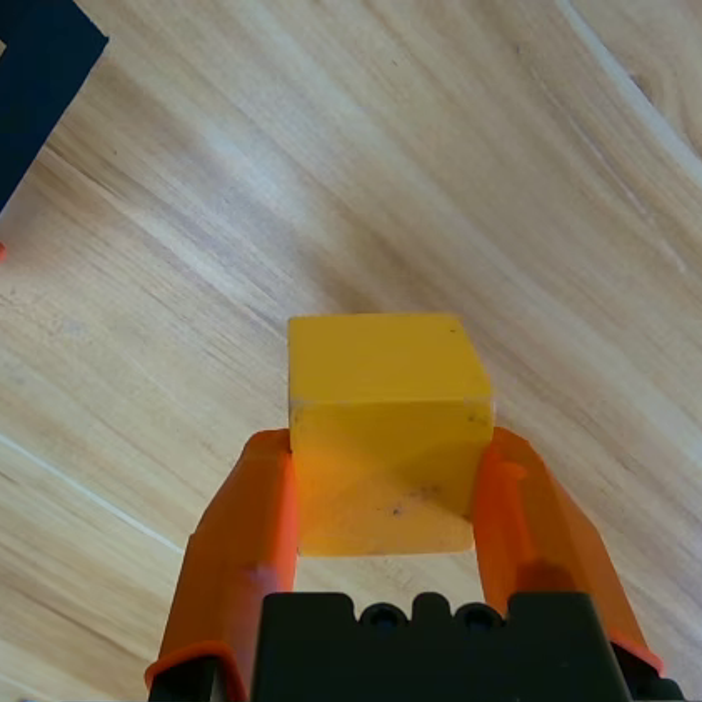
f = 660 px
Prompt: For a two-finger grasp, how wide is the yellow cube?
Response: Around 4.0 cm, I'd say.

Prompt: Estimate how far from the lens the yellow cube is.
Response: Approximately 12.9 cm.

